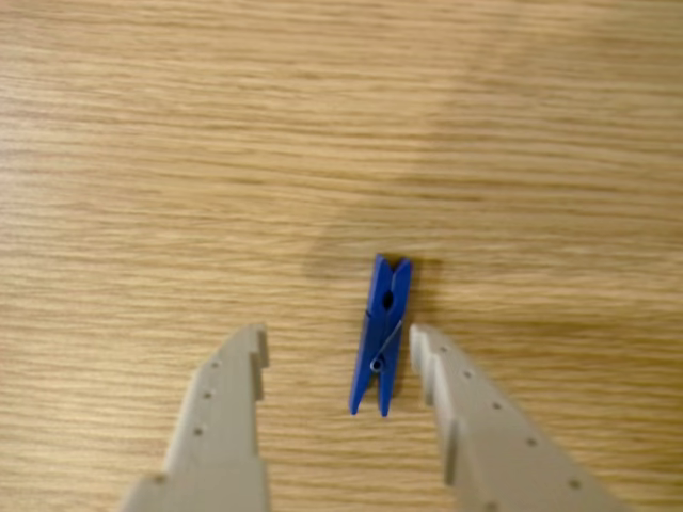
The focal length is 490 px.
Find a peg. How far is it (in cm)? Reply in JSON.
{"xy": [381, 333], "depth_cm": 12.5}
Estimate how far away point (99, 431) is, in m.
0.143
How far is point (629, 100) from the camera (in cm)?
11.3
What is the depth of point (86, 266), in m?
0.131
